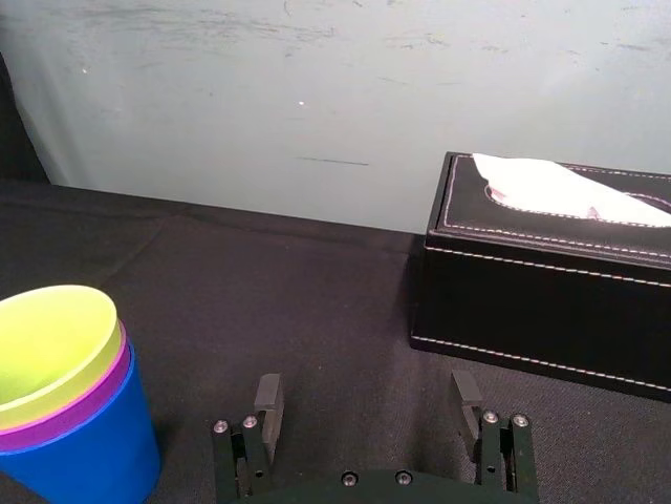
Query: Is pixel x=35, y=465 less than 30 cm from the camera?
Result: Yes
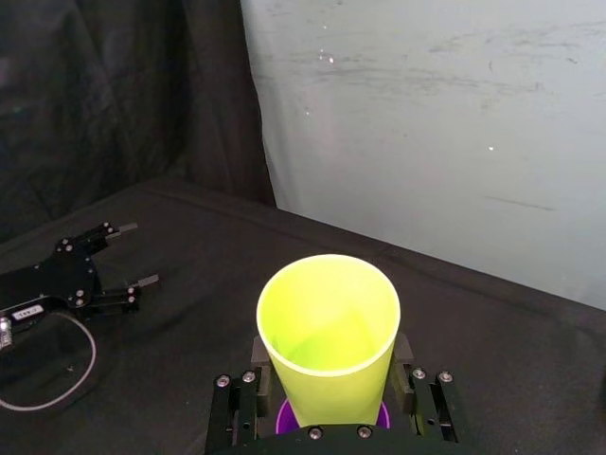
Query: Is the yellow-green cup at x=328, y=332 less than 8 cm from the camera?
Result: No
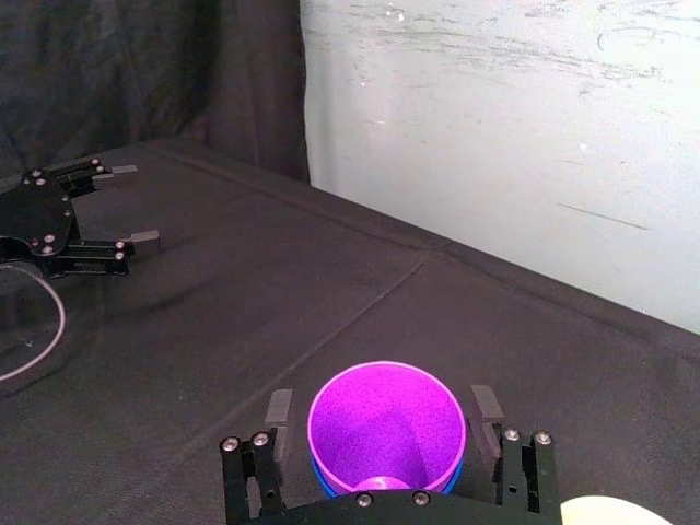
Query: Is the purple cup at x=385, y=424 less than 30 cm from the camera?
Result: Yes
